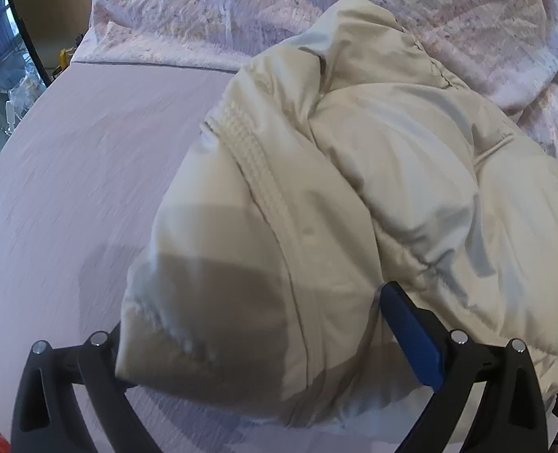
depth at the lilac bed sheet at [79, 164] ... 14.4 cm.
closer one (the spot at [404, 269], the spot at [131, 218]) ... The spot at [404, 269].
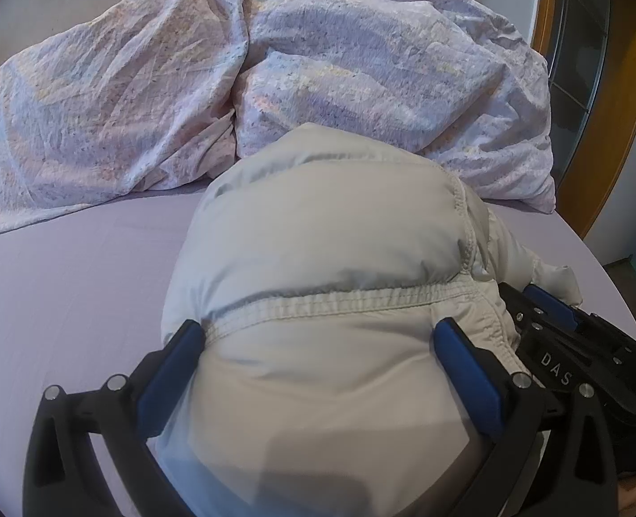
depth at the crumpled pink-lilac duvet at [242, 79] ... 26.8 cm.
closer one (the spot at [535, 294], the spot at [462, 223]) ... The spot at [462, 223].
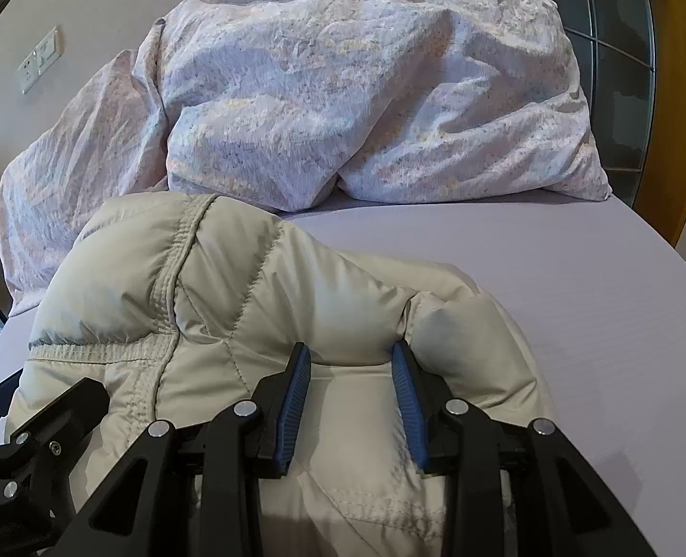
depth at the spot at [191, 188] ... 28.4 cm.
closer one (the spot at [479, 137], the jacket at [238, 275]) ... The jacket at [238, 275].
